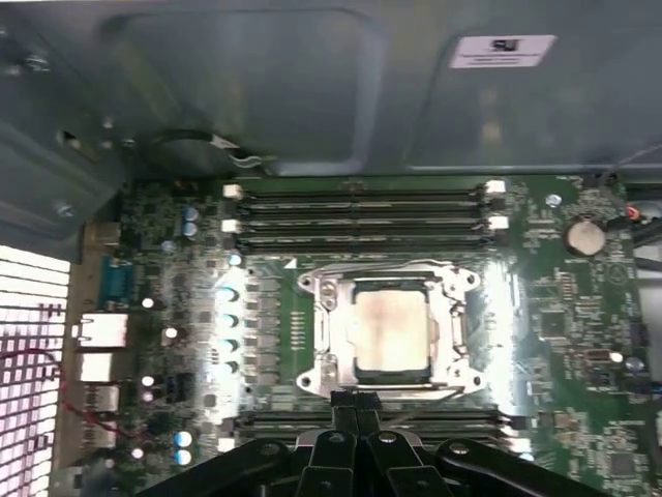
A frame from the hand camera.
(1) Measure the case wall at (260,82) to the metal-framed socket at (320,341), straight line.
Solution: ~0.137 metres
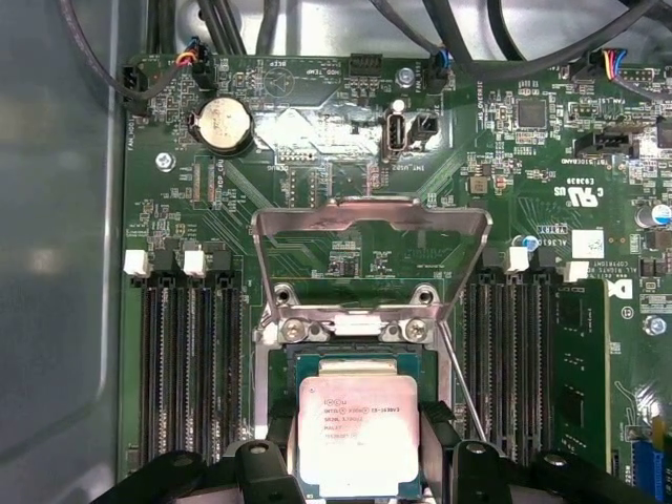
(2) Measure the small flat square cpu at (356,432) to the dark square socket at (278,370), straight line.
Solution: ~0.038 metres
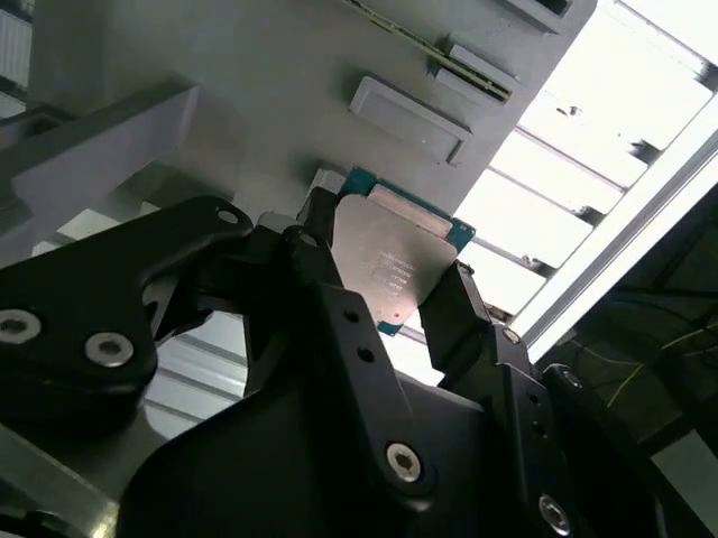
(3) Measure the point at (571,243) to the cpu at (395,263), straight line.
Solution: ~0.153 metres
